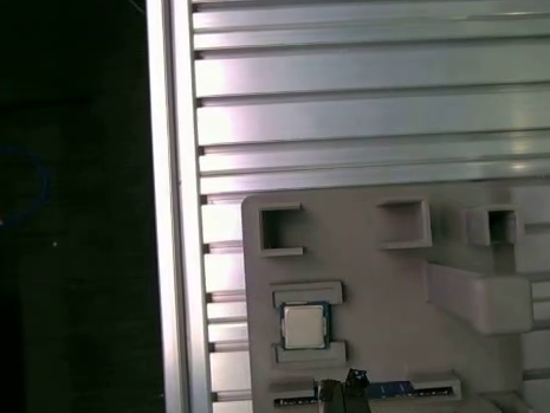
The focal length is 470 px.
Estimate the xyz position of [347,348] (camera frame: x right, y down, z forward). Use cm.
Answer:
(5.8, 11.3, 36.8)

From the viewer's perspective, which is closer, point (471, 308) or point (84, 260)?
point (471, 308)

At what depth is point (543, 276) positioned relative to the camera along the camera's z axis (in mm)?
370

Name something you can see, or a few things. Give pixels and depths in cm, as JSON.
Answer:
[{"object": "cpu", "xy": [304, 328], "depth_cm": 35.8}]

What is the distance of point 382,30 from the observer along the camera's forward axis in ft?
1.272

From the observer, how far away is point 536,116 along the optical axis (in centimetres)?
37.6

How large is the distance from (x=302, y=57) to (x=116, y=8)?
3.575 ft

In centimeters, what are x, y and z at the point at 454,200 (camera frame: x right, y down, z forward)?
(14.6, -0.5, 37.0)

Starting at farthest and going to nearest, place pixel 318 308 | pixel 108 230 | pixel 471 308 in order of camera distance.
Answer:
pixel 108 230 > pixel 318 308 > pixel 471 308

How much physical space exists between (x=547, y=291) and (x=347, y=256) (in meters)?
0.170

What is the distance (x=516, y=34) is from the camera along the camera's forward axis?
38.0 centimetres

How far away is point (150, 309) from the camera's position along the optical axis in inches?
48.96

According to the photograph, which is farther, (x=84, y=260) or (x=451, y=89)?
(x=84, y=260)

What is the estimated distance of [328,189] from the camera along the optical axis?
0.385 meters

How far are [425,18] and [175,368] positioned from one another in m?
0.355

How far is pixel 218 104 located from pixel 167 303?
168 mm

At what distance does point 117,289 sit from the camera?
125.3 centimetres

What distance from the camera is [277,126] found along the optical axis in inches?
15.32
